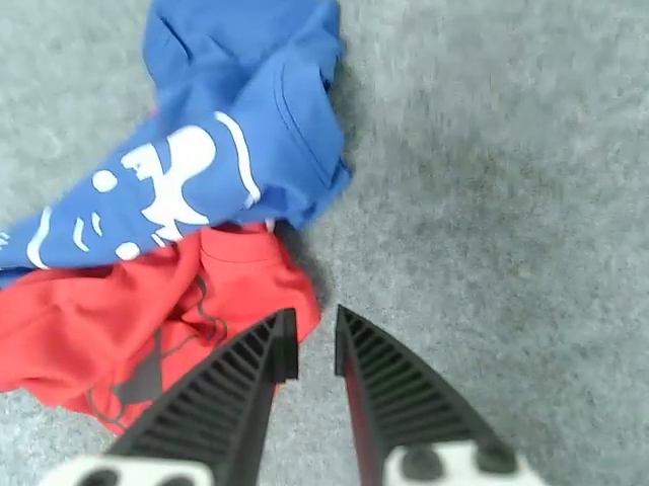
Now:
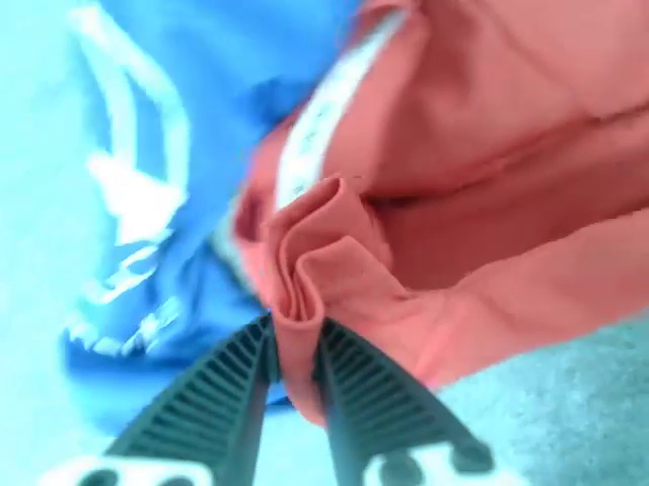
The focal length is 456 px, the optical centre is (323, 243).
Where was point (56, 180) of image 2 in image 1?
[64, 101]
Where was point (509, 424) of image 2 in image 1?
hidden
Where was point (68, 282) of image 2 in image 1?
[42, 185]
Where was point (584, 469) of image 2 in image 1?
hidden
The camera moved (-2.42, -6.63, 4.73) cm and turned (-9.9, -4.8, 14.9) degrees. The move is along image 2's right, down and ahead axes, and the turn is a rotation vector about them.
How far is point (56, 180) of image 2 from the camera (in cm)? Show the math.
Same point in image 1: (64, 101)
Lens distortion: small
Without the rotation = (64, 101) rotated by (9.9, 4.8, -14.9) degrees = (61, 89)
Shift in y = 89 - 180 = -91 px
Pixels from centre = 89 - 243 = -154 px
Depth = (focal length * move down - pixels from centre * move ahead) / shift = (456 * (-6.63) - (-154) * 4.73) / (-91) = (-3023.28 - (-728.42)) / (-91) = -2294.86 / (-91) = 25.2 cm
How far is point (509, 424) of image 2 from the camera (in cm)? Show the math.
Same point in image 1: hidden, so can't triangulate
Depth by eye ~ 22.7 cm
